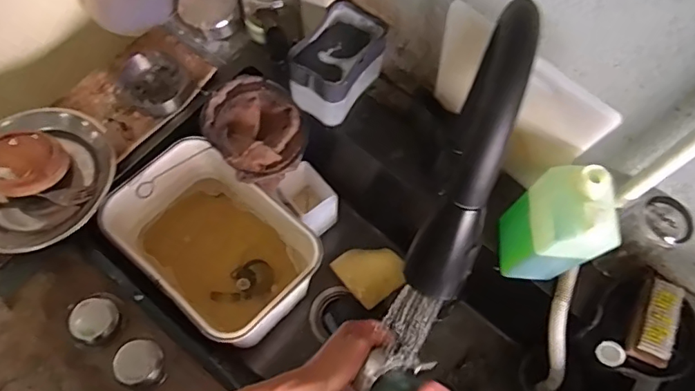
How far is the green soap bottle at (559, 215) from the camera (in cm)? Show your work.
Edges: (498, 222), (619, 222)
Actual size ≈ 14.3 cm
Size in pixels = 619 − 498 = 121 px
Focal length ≈ 500 px
Distance from the camera = focal length × actual size / size in pixels = 500 × 14.3 / 121 = 59.1 cm
